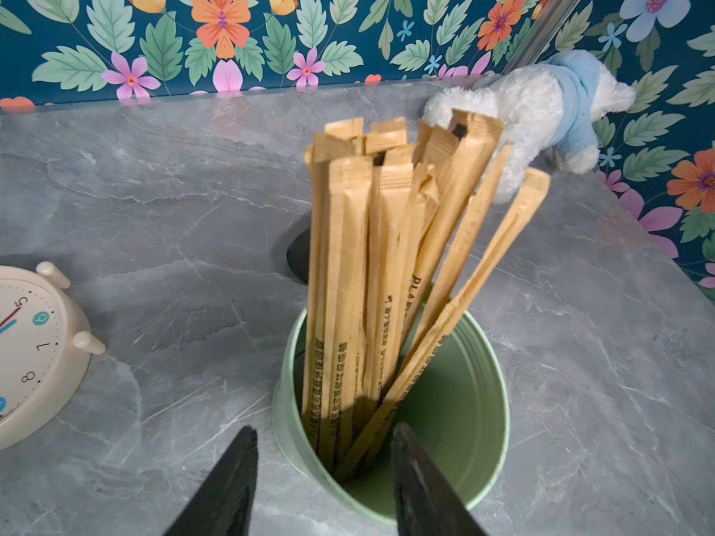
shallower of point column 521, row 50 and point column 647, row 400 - point column 647, row 400
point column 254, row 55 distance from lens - 0.414 m
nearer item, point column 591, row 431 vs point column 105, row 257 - point column 105, row 257
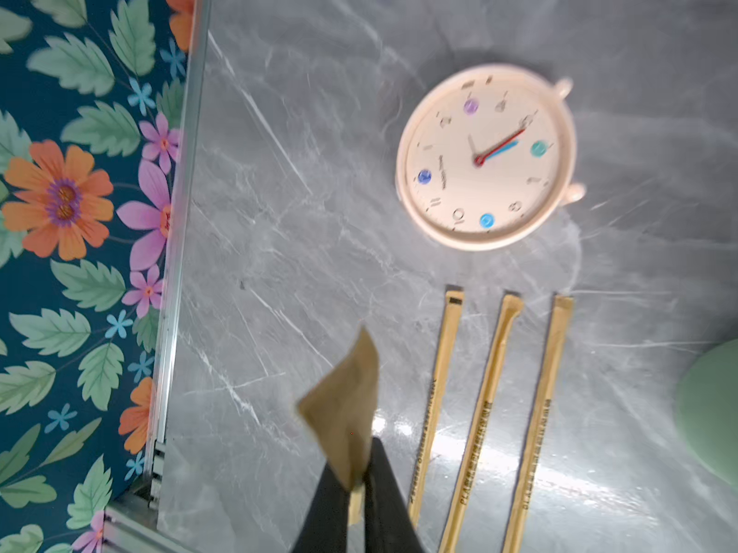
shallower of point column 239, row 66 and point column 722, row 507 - point column 722, row 507
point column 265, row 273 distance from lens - 0.320 m
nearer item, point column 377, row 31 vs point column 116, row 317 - point column 377, row 31
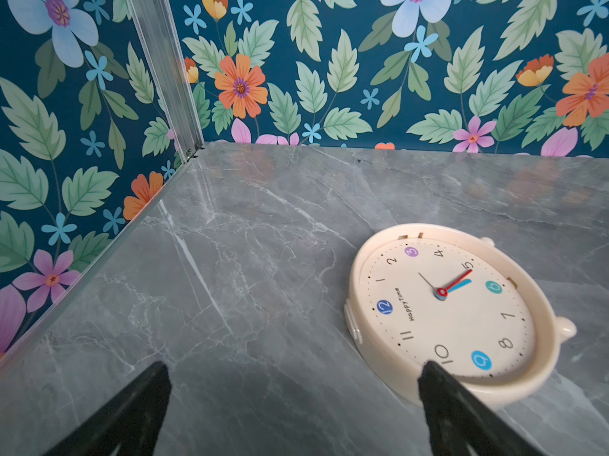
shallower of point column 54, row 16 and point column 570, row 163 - point column 54, row 16
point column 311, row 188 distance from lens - 0.335 m
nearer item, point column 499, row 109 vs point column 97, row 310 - point column 97, row 310
